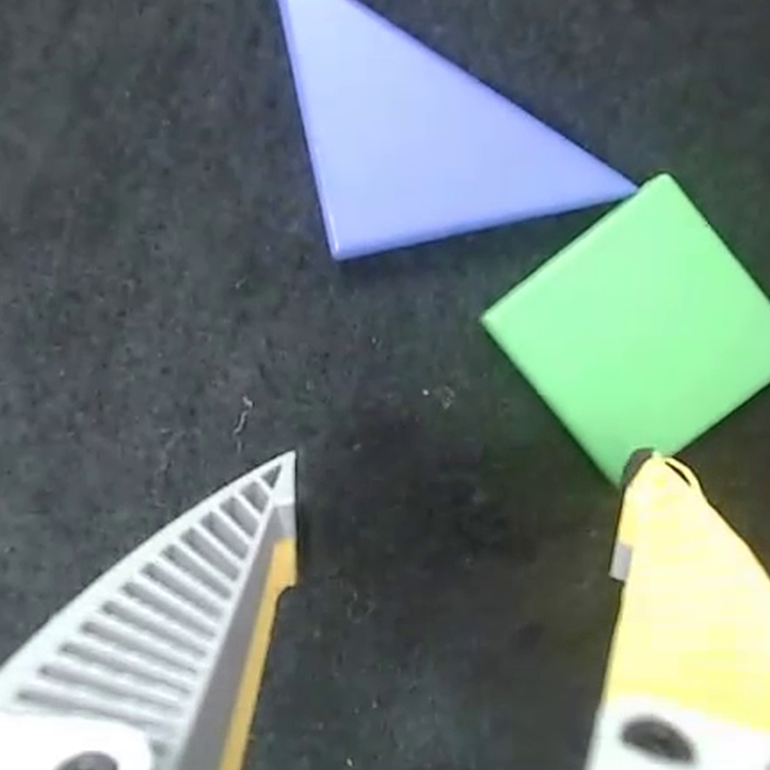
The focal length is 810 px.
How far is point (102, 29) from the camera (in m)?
0.131
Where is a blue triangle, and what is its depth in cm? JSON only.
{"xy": [424, 157], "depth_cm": 13.0}
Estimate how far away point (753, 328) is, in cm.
12.8
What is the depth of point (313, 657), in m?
0.139
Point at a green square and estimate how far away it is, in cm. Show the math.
Location: (641, 331)
Edge pixels: (551, 407), (735, 261)
Apparent span = sqrt((735 - 551)^2 + (407 - 261)^2) = 235 px
Physical span: about 3.6 cm
Distance = focal length * physical span / apparent span = 810 * 3.6 / 235 = 12.4 cm
